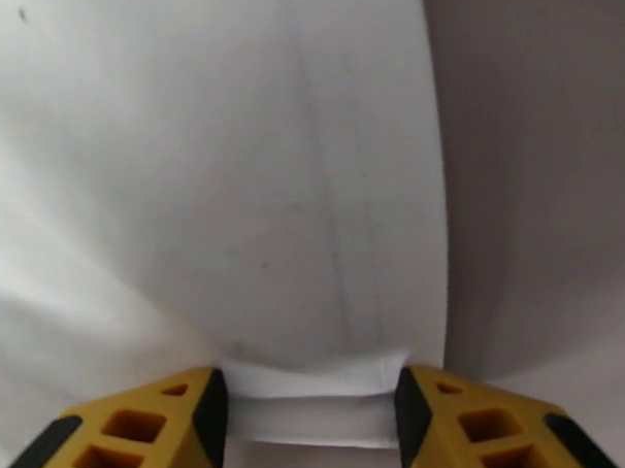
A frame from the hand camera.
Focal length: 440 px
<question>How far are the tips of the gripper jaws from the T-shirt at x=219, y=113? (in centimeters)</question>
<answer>6.5</answer>
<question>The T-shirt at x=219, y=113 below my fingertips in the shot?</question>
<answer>no</answer>
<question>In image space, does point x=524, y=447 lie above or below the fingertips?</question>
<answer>below</answer>
